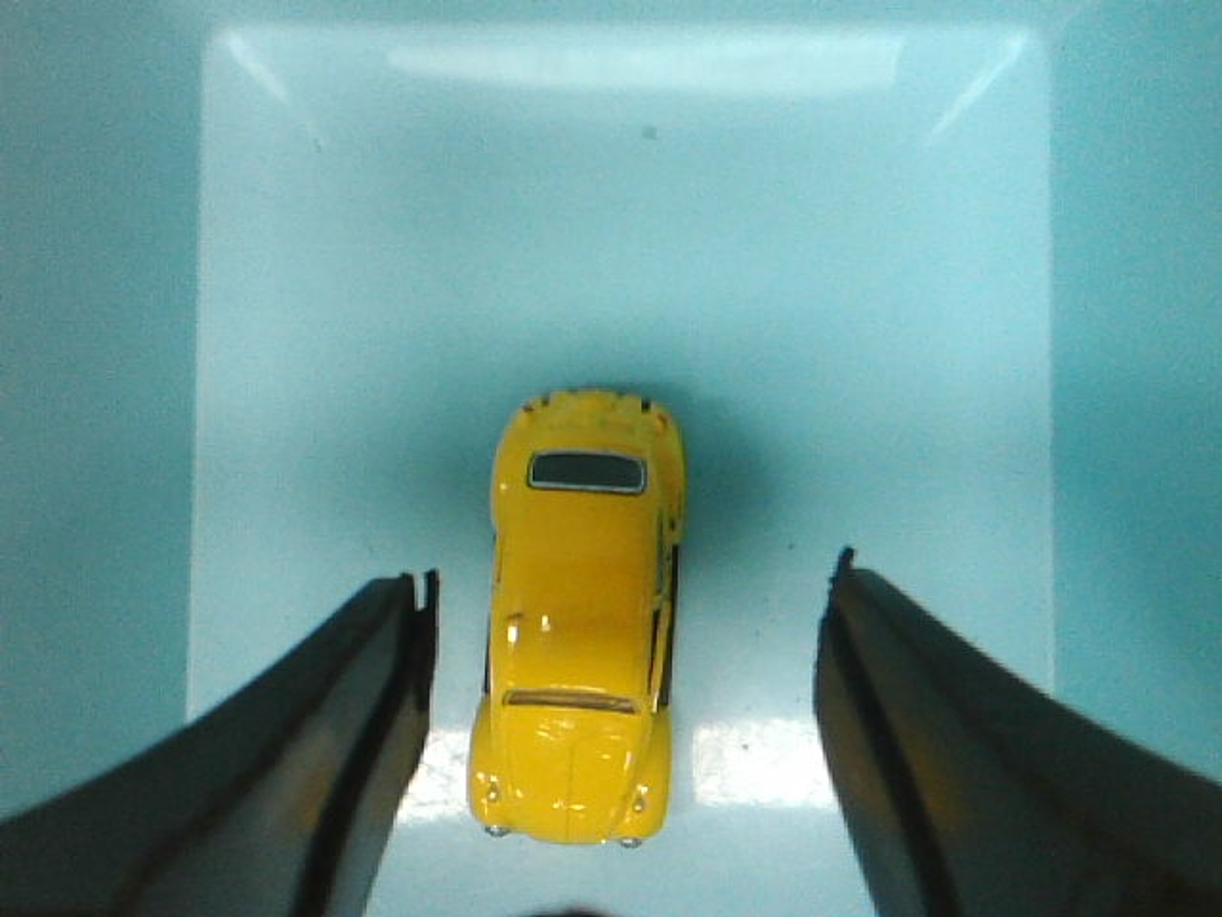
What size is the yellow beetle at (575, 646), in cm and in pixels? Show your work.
Physical span ≈ 10.6 cm
Endpoints: (565, 842), (590, 390)
Span in pixels = √((590 − 565)² + (842 − 390)²) = 453 px
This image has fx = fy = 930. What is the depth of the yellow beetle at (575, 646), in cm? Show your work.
Distance from the camera = focal length × physical span ÷ span in pixels = 930 × 10.6 ÷ 453 = 21.8 cm
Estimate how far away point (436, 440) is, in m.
0.252
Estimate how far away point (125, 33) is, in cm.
21.2
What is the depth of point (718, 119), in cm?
25.7
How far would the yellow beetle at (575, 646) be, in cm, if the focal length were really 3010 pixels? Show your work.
Distance from the camera = focal length × physical span ÷ span in pixels = 3010 × 10.6 ÷ 453 = 70.4 cm
